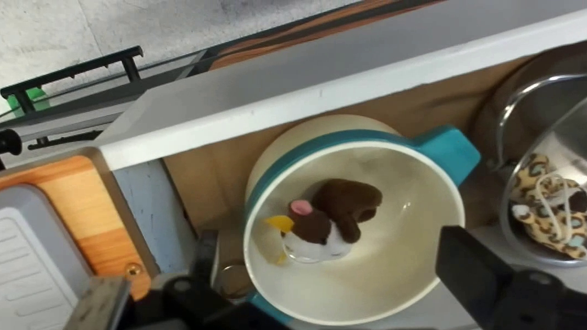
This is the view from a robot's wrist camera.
Operator: Which is physically smaller: the teal handle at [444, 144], or the brown plush toy at [320, 230]?
Robot: the teal handle
Operator: Across the image, toward the brown plush toy at [320, 230], which way does the leopard-spotted toy at [544, 191] need to go? Left or right?
Robot: left
Operator: In this wrist-camera shot, is the teal handle to the right or the left of the brown plush toy at [320, 230]?
Robot: right
Operator: To be placed on the teal handle, does the brown plush toy at [320, 230] have to go down or up in the frame?
Robot: up
